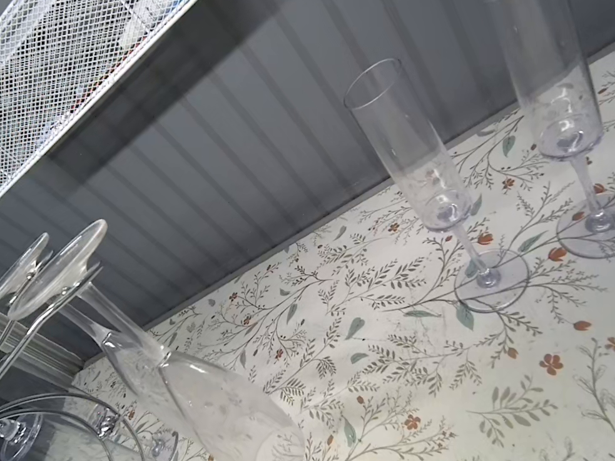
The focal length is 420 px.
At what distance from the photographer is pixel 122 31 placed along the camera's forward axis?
43.8 cm

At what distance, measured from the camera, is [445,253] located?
497 millimetres

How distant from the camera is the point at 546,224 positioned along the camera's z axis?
0.44 meters

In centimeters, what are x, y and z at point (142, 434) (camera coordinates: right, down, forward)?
(-26.1, 30.2, 63.4)

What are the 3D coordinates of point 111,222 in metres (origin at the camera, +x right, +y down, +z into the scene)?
(-0.346, -0.013, 0.720)

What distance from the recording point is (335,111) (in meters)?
0.61

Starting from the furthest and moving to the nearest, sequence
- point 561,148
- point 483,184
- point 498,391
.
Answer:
point 483,184
point 498,391
point 561,148

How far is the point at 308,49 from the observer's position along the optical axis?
55.5 centimetres

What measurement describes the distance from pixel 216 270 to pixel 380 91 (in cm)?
55.8

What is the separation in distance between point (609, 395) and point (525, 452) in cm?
7.2

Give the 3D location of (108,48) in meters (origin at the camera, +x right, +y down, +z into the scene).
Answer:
(-0.210, -0.178, 0.438)

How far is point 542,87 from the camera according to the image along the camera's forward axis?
302mm

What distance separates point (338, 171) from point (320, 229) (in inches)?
3.57

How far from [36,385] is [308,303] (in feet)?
2.35

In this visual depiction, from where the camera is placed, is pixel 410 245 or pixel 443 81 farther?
pixel 443 81

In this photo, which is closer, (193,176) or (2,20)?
(2,20)

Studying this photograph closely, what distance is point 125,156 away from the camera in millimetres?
640

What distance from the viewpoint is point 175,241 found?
0.75m

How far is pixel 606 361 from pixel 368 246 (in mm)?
299

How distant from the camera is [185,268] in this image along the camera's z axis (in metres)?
0.80

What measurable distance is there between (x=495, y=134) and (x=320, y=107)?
232 mm

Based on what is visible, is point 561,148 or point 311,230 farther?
point 311,230

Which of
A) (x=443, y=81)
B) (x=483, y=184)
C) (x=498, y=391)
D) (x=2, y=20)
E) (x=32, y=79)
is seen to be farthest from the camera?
(x=443, y=81)
